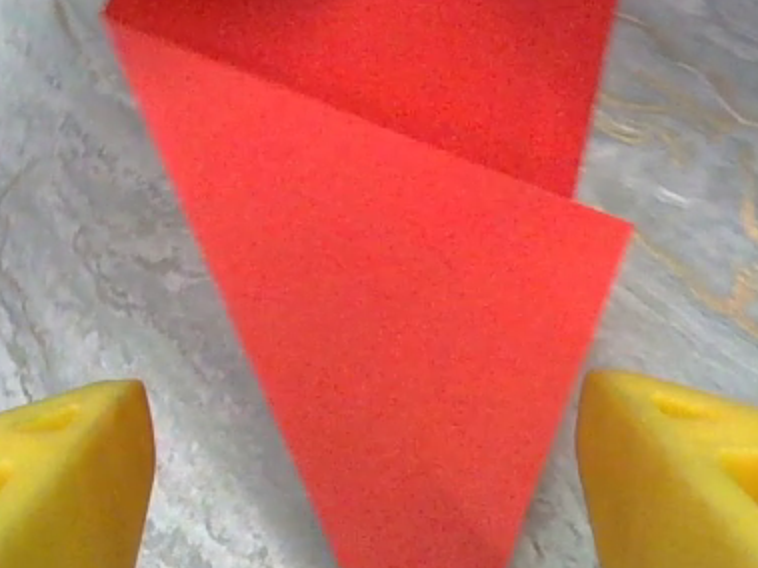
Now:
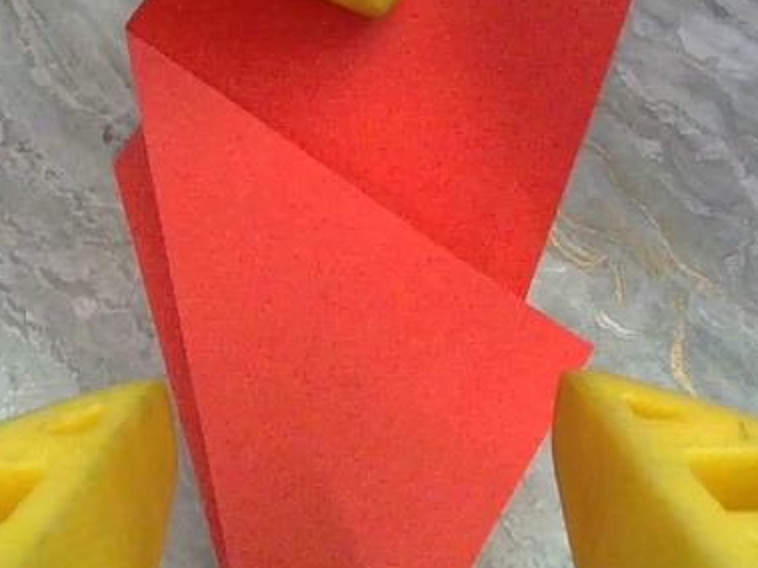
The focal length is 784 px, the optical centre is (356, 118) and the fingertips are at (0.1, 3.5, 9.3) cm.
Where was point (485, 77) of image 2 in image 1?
out of view
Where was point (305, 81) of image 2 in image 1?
[291, 28]
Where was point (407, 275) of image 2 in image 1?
[435, 196]
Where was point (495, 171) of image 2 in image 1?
[518, 71]
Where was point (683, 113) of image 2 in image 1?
out of view
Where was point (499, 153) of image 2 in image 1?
[519, 52]
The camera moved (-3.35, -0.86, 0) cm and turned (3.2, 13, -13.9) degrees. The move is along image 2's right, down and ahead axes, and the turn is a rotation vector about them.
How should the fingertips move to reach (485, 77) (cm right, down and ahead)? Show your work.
Match in image 1: out of view, so can't triangulate
Estimated depth ≈ 16.7 cm
Right of the camera = (x − centre x) × depth / focal length = (485 − 356) × 16.7 / 784 = 2.7 cm
Down from the camera = (y − centre y) × depth / focal length = (77 − 118) × 16.7 / 784 = -0.9 cm
Offset = (right, down, depth) − fingertips = (2.7, -0.9, 16.7) − (0.1, 3.5, 9.3) = (2.6, -4.4, 7.4) cm
Between the fingers? no
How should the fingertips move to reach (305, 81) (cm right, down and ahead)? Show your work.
Match in image 1: (291, 28)
Lens distortion: small
Without the rotation = (291, 28) rotated by (-3.2, -13, 13.9) degrees = (127, 33)
Parallax in x = 127 − 305 = -178 px
Pixels from centre = 127 − 356 = -229 px
Depth = (focal length × move right − pixels from centre × move ahead) / parallax = (784 × (-3.35) − (-229) × 0) / (-178) = (-2626.4 − 0) / (-178) = -2626.4 / (-178) = 14.8 cm
Right of the camera = (x − centre x) × depth / focal length = (305 − 356) × 14.8 / 784 = -1.0 cm
Down from the camera = (y − centre y) × depth / focal length = (81 − 118) × 14.8 / 784 = -0.7 cm
Offset = (right, down, depth) − fingertips = (-1.0, -0.7, 14.8) − (0.1, 3.5, 9.3) = (-1.1, -4.2, 5.5) cm
Between the fingers? no
